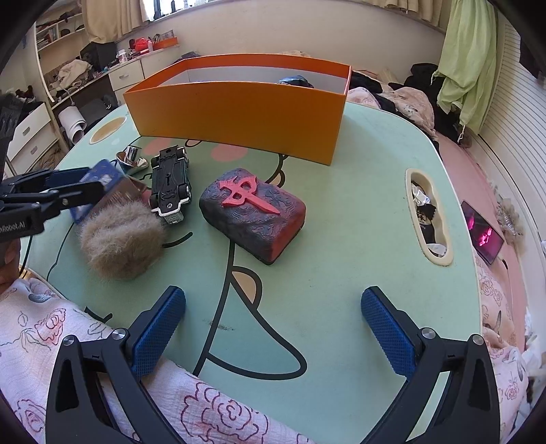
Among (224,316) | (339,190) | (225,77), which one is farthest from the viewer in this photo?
(225,77)

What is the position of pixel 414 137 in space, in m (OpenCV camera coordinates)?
(0.209, -0.127, 0.218)

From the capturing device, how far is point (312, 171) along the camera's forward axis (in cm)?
17.8

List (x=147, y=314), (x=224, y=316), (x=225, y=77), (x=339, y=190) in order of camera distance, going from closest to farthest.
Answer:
(x=147, y=314) → (x=224, y=316) → (x=339, y=190) → (x=225, y=77)

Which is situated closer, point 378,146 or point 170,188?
point 170,188

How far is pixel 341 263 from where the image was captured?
12.9 cm

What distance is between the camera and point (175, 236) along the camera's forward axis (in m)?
0.146

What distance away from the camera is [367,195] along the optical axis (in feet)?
0.527

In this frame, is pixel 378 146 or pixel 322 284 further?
pixel 378 146

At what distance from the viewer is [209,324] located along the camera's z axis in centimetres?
11.0

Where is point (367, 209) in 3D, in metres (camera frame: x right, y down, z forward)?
(0.081, -0.014, 0.152)

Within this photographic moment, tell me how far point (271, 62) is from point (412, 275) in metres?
0.292

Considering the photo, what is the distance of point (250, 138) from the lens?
18.9cm

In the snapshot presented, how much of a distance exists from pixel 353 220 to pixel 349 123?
0.159 meters

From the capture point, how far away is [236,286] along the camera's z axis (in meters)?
0.124

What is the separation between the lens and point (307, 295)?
119 millimetres

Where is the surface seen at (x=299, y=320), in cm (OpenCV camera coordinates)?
(1.9, 5.4, 11.0)

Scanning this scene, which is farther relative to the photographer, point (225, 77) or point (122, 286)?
point (225, 77)

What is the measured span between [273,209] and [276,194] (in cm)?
1.3

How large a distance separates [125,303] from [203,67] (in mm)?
330

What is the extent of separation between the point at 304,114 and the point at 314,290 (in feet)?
0.429

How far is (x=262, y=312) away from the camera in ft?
0.374

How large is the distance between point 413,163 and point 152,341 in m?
0.273
